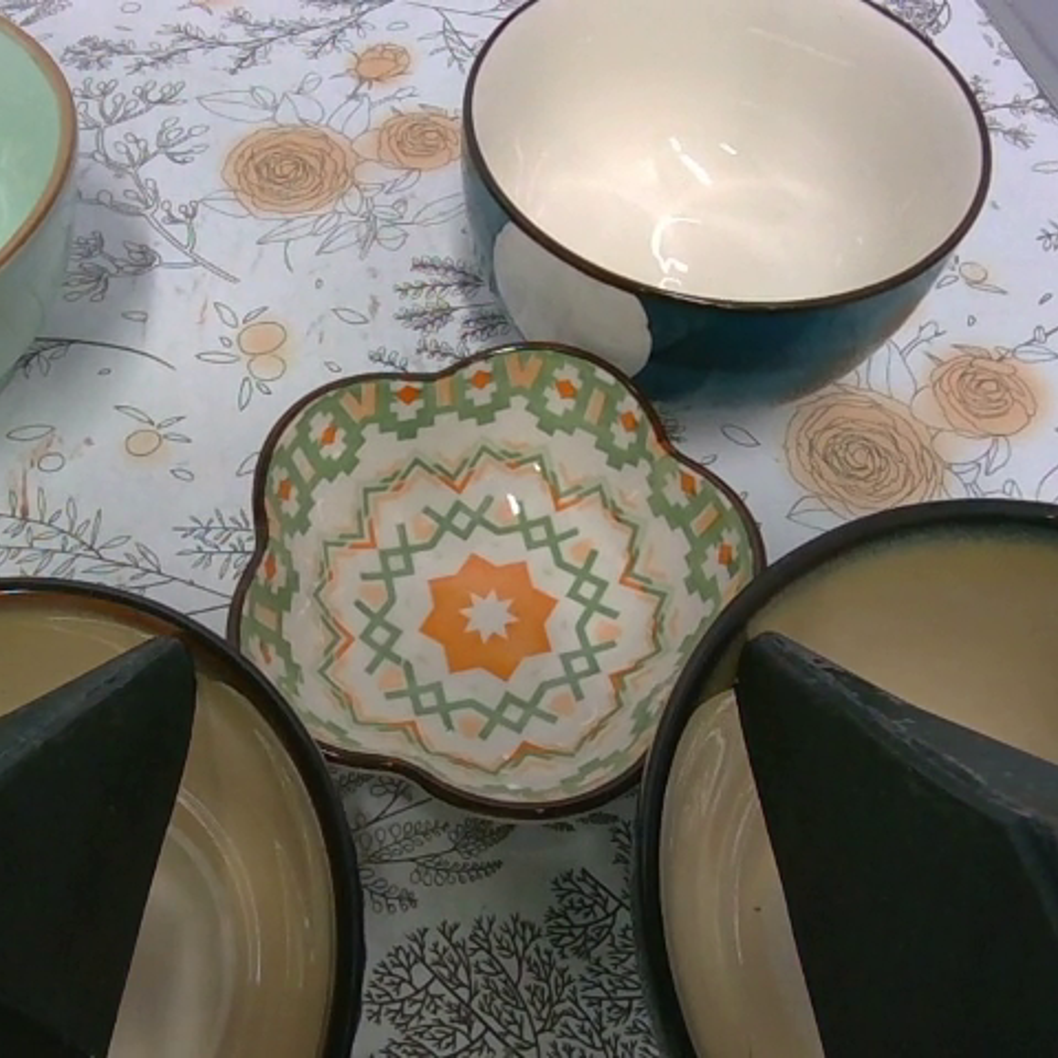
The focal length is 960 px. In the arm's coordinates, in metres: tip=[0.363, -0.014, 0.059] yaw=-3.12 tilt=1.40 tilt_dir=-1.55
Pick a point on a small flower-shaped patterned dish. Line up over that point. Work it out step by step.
Small flower-shaped patterned dish: at (508, 556)
Going straight down, the gripper lands at: (461, 741)
Offset right in the image ≈ 0.010 m
Offset up in the image ≈ 0.038 m
Image right, in the arm's axes = (cos(yaw), sin(yaw)) = (cos(-3.12), sin(-3.12)) = (-1.000, -0.022)
Image up, in the arm's axes = (-sin(yaw), cos(yaw)) = (0.022, -1.000)
Move = offset right × image right + offset up × image up = 0.010 × (-1.000, -0.022) + 0.038 × (0.022, -1.000) = (-0.009, -0.038) m
Target = tip + move = (0.363, -0.014) + (-0.009, -0.038) = (0.354, -0.052) m
Length of the move = √((-0.009)² + (-0.038)²) = 0.039 m
Lined up before the move (within 0.02 m)? 0.039 ≥ 0.02, so no
